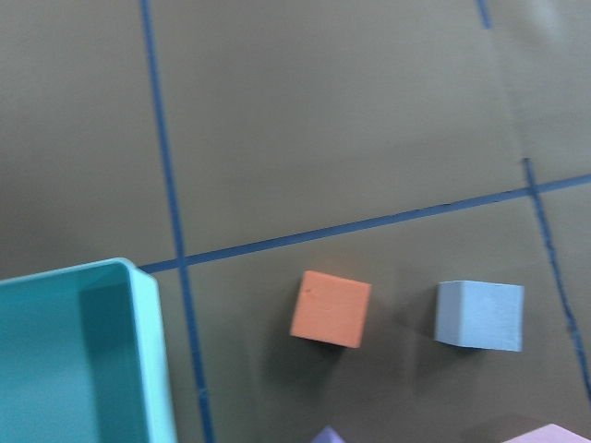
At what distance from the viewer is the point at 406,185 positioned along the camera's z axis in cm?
48.6

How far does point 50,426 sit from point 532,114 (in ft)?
2.06

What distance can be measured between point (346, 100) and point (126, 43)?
265 mm

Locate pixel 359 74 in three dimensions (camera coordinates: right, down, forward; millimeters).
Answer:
(75, -176, 506)

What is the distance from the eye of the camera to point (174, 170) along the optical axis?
0.48 meters

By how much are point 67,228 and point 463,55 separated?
19.48 inches

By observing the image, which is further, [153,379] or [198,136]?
[198,136]

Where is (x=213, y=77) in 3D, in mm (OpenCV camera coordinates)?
(-95, -170, 497)

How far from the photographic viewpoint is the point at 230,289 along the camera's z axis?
459 millimetres

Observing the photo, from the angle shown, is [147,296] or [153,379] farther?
[147,296]

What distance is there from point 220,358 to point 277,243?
0.442 ft

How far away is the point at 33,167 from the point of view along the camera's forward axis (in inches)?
18.57

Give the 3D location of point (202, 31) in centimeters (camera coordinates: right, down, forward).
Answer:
(-11.0, -22.7, 50.6)

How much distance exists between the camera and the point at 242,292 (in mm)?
459

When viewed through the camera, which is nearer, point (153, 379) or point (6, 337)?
point (153, 379)

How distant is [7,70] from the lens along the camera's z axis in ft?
1.60

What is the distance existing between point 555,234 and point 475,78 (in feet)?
0.67

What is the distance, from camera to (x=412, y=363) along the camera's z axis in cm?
45.4

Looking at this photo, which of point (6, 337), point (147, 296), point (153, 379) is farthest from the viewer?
point (6, 337)

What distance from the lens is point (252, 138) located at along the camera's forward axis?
48.8cm

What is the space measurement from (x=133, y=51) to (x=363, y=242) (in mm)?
345

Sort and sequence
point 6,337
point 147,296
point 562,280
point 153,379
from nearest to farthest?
point 153,379, point 147,296, point 6,337, point 562,280

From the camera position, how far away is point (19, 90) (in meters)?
0.48
